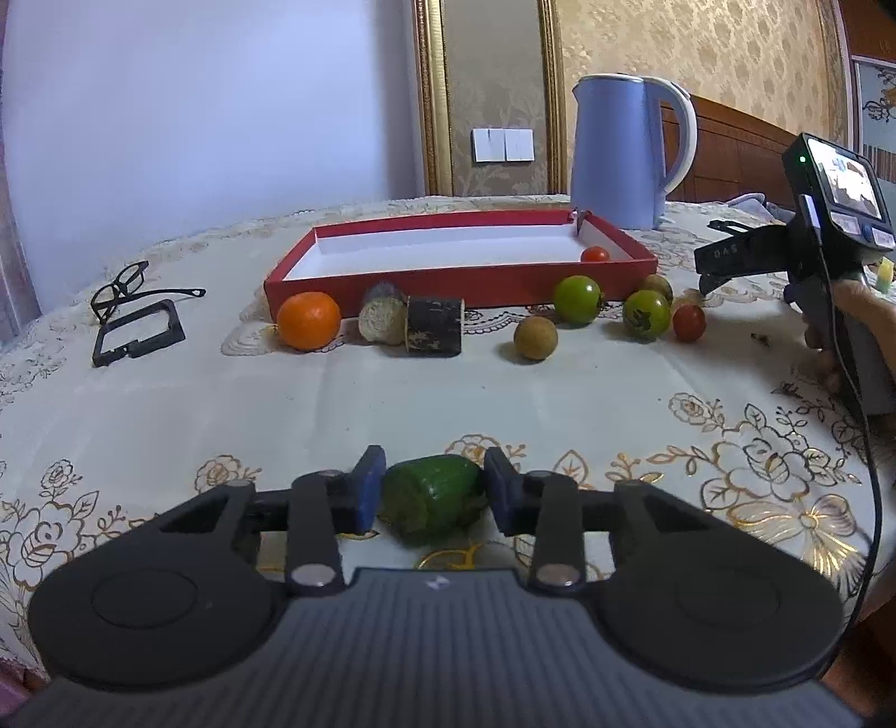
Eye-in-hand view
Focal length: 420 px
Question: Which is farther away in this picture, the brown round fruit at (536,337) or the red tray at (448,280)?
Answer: I think the red tray.

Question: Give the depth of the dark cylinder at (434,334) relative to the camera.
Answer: Around 0.241 metres.

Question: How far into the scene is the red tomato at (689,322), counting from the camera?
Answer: 0.243 metres.

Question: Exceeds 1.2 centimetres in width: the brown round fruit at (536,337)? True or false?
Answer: True.

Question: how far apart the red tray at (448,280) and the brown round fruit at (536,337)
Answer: Looks like 0.087 metres.

